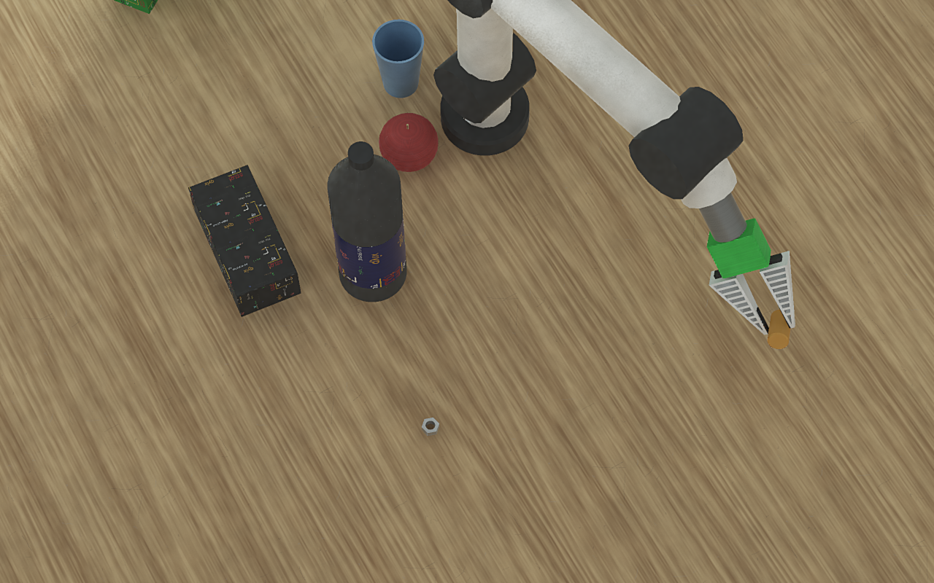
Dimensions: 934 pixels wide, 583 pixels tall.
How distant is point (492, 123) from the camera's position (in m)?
2.800

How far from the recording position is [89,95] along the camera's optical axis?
287.4 centimetres

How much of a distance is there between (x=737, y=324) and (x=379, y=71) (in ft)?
1.911

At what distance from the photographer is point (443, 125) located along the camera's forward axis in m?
2.829

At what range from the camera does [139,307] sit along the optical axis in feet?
8.969

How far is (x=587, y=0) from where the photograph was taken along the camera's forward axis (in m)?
2.935

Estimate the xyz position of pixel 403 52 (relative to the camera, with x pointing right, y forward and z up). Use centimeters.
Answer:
(-8.6, 285.4, 32.1)

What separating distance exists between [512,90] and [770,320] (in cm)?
44.7

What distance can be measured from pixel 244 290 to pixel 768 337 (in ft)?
2.148

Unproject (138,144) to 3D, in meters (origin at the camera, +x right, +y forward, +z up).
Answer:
(-0.438, 2.839, 0.196)

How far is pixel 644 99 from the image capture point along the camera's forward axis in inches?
96.28

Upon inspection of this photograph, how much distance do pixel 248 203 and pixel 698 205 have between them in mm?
606

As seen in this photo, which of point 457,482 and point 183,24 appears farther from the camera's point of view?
point 183,24

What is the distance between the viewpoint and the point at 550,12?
8.117 feet

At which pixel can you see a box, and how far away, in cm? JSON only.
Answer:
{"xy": [244, 240], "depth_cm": 270.7}

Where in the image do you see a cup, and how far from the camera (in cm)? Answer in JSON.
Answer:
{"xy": [399, 56], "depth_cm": 286.2}

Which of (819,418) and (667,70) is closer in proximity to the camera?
(819,418)

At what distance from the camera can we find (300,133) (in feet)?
9.335
